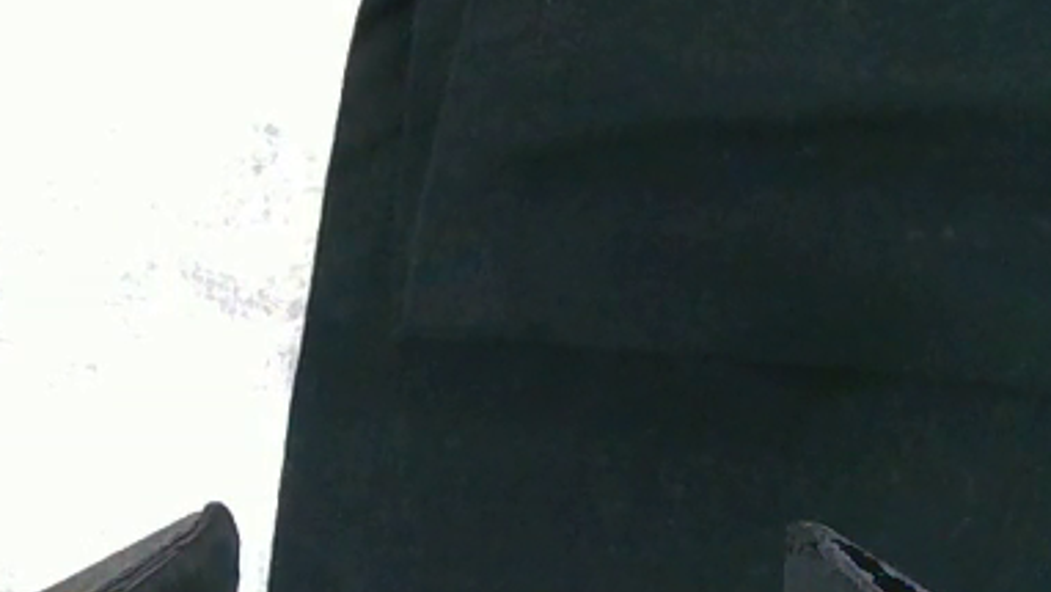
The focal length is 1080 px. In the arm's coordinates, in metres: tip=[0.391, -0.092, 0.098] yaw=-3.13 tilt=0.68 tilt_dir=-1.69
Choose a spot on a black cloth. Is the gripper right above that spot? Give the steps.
Black cloth: pixel (892, 147)
Going straight down, the gripper lands at: (483, 416)
Gap right in the image ~ 0.082 m
Gap up in the image ~ 0.057 m
Image right, in the arm's axes = (cos(yaw), sin(yaw)) = (cos(-3.13), sin(-3.13)) = (-1.000, -0.012)
Image up, in the arm's axes = (-sin(yaw), cos(yaw)) = (0.012, -1.000)
Move = gap right * image right + gap up * image up = 0.082 * (-1.000, -0.012) + 0.057 * (0.012, -1.000) = (-0.081, -0.058) m
New position = tip + move = (0.391, -0.092) + (-0.081, -0.058) = (0.310, -0.150) m
Distance to move = sqrt((-0.081)**2 + (-0.058)**2) = 0.100 m
Lined up (within 0.02 m)? 0.100 >= 0.02, so no
